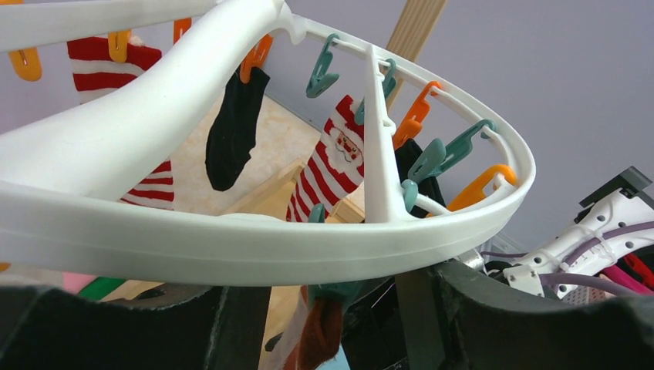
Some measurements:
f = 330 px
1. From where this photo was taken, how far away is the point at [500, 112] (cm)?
74.4 cm
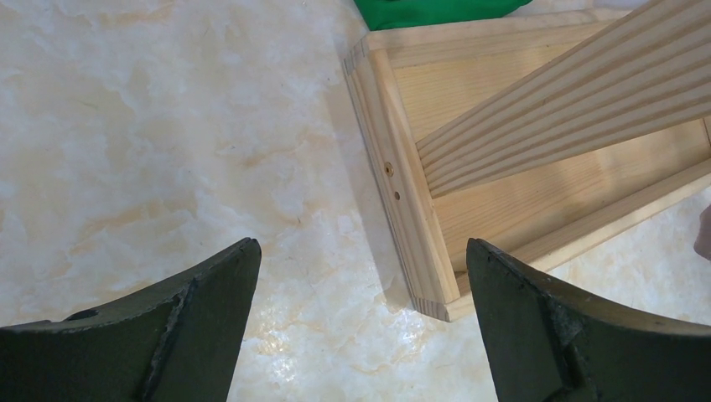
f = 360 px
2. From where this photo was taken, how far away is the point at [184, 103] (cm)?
27.3 cm
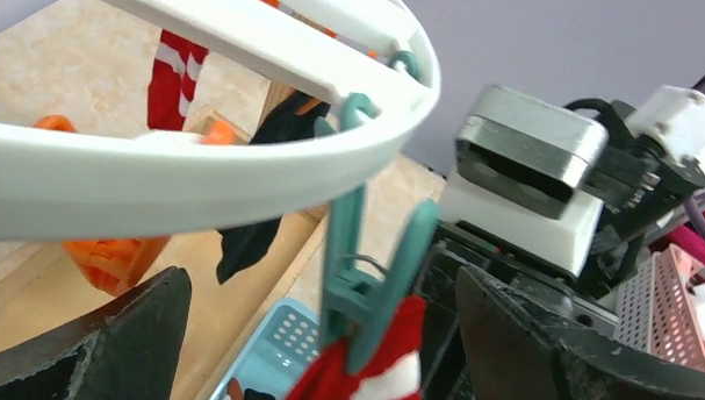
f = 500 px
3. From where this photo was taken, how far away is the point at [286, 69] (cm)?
13.2 cm
